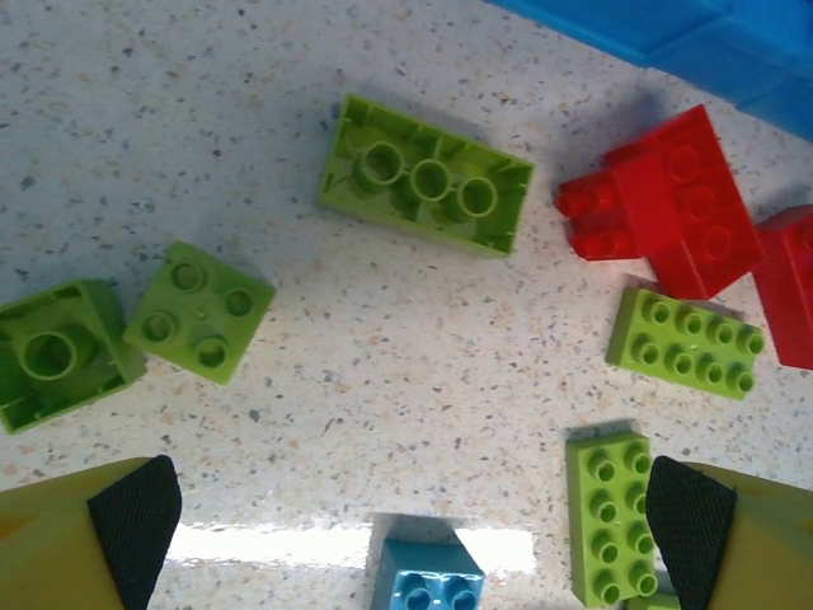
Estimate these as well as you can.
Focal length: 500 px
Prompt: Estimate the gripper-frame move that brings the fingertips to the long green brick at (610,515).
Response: right by 7.5cm, then down by 8.4cm, then forward by 6.4cm

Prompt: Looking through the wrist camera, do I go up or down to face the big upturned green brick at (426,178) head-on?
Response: up

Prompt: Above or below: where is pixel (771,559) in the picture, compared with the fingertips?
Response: below

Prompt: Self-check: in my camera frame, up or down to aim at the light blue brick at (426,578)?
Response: down

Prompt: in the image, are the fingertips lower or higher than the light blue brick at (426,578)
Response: higher

